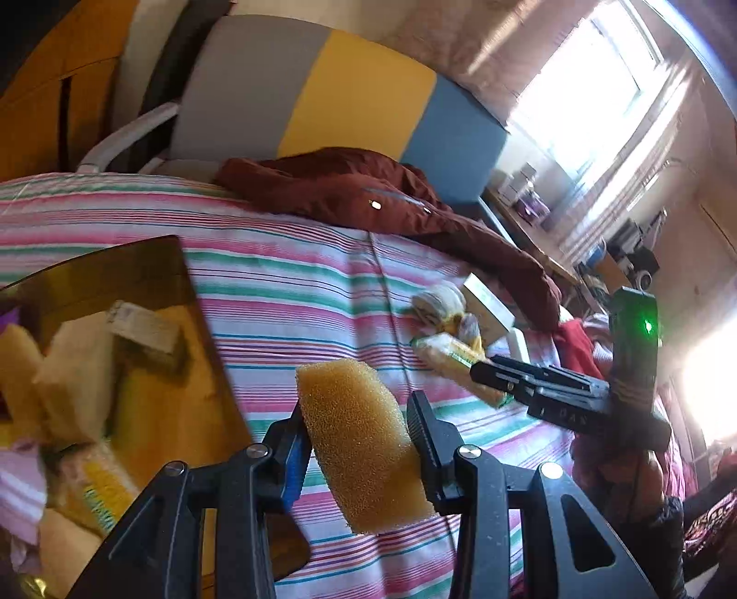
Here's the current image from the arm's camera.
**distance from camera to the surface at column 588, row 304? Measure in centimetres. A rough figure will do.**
The distance from the camera to the surface at column 588, row 304 is 145 centimetres.

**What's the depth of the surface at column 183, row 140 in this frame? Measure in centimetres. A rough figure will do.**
The distance from the camera to the surface at column 183, row 140 is 62 centimetres.

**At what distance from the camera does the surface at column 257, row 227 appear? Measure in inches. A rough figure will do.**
From where the picture was taken, the surface at column 257, row 227 is about 13 inches away.

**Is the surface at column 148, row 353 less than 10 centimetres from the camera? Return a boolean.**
false

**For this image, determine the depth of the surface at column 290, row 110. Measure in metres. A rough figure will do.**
Looking through the camera, the surface at column 290, row 110 is about 0.65 metres away.

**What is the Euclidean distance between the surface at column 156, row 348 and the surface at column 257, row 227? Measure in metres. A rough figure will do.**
From the surface at column 156, row 348 to the surface at column 257, row 227 it is 0.21 metres.

